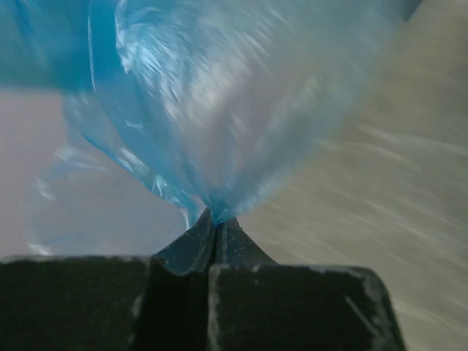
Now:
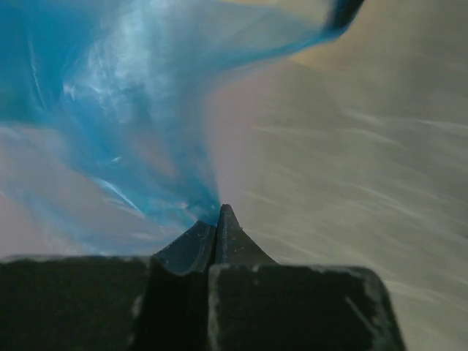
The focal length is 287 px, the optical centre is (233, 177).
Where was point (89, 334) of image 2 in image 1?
on the gripper
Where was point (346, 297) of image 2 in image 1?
on the gripper
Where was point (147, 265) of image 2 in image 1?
on the gripper
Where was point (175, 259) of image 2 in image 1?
on the gripper
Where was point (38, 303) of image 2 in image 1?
on the gripper
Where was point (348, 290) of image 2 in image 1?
on the gripper
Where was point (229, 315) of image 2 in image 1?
on the gripper
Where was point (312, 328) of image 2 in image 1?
on the gripper
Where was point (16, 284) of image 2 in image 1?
on the gripper
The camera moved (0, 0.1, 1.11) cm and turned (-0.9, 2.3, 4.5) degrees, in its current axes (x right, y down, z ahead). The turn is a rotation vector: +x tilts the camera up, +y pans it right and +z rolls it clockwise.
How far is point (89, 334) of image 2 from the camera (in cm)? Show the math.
Match in image 1: it moves with the camera, so can't triangulate
Depth ≈ 2.9 cm
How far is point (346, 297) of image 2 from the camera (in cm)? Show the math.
Match in image 1: it moves with the camera, so can't triangulate
Depth ≈ 3.2 cm
